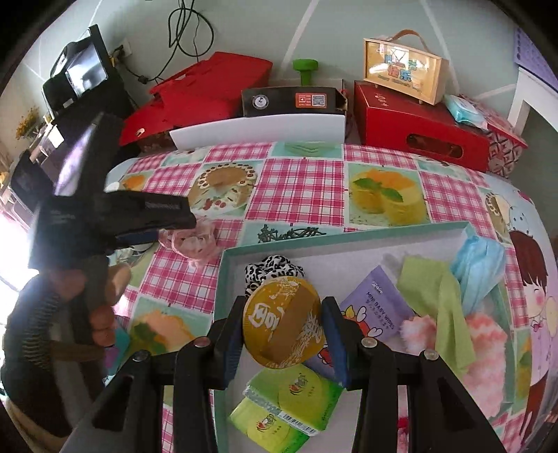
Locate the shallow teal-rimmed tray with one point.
349,237
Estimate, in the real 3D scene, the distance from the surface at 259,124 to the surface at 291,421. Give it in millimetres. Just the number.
452
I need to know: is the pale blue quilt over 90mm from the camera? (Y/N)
Pale blue quilt not visible
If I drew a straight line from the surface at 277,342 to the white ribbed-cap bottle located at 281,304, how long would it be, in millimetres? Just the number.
Can't see any white ribbed-cap bottle
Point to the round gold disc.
283,324
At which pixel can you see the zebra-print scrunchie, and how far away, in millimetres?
269,267, 203mm
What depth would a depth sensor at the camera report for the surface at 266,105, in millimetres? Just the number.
346
